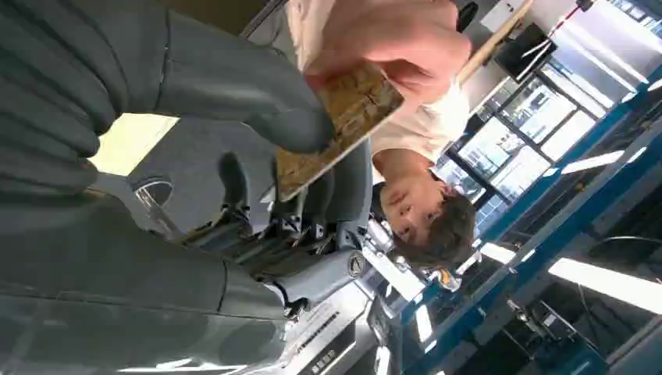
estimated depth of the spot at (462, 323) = 336cm
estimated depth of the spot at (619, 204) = 334cm
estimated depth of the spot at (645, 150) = 323cm
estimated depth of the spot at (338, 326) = 504cm
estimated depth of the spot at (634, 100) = 421cm
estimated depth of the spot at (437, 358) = 347cm
